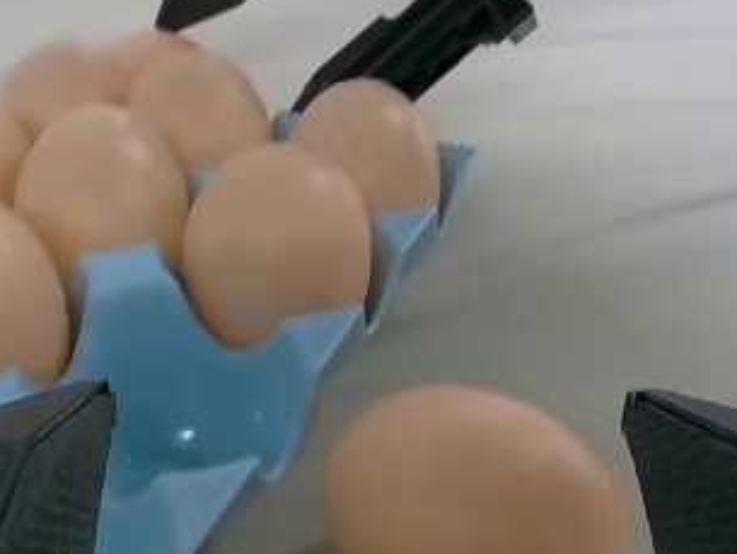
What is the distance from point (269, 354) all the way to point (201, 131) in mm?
81

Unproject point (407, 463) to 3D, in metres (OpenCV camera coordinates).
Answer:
(0.006, 0.032, 0.159)

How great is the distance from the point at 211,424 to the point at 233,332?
0.026 metres

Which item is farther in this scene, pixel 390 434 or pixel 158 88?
pixel 158 88

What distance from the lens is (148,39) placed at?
280 millimetres

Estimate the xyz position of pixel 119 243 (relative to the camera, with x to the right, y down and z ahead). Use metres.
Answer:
(-0.056, -0.007, 0.211)

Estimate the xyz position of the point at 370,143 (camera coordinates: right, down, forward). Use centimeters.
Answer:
(0.0, -3.3, 24.5)

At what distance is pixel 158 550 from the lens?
0.147 metres

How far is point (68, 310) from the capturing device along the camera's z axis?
200mm

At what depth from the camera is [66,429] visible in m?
0.085

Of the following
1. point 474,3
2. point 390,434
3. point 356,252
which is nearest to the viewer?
point 390,434

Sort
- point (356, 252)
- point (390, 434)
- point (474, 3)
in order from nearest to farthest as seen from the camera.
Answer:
point (390, 434) → point (356, 252) → point (474, 3)

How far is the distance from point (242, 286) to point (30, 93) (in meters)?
0.089

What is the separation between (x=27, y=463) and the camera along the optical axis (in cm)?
7.3

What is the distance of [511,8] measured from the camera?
29.9 cm

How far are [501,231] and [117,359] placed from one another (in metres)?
0.138

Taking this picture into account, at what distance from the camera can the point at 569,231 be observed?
0.291 metres

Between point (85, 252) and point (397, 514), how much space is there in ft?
0.305

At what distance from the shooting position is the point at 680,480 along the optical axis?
9.4 cm

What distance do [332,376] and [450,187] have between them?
59 mm

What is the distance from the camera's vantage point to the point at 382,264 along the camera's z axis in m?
0.223

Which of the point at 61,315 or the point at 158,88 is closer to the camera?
the point at 61,315

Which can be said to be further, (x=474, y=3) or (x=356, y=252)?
(x=474, y=3)
